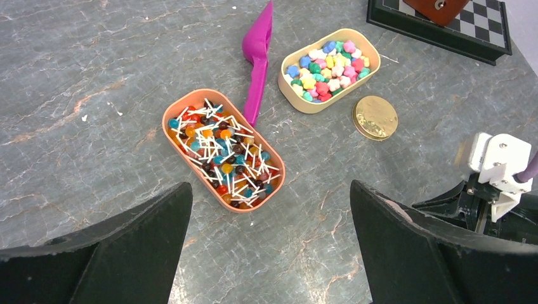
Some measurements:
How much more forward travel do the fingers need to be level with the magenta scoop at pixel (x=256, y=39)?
13in along the approach axis.

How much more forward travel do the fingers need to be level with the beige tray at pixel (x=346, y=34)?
16in along the approach axis.

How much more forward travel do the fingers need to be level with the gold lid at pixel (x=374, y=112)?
11in along the approach axis.

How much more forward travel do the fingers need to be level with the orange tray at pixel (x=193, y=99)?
9in along the approach axis.

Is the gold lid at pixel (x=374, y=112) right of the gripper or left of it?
Pretty sure it's right.

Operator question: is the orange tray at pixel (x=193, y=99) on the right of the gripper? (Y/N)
N

